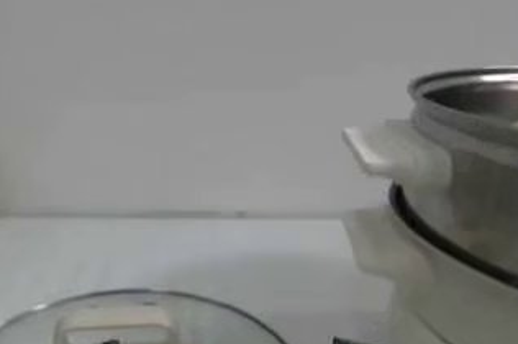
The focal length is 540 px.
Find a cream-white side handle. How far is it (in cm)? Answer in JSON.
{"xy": [397, 156], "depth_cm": 28.7}
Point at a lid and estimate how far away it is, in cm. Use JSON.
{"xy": [174, 328], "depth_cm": 37.2}
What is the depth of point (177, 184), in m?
0.69
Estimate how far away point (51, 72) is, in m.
0.64
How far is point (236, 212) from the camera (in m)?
0.71
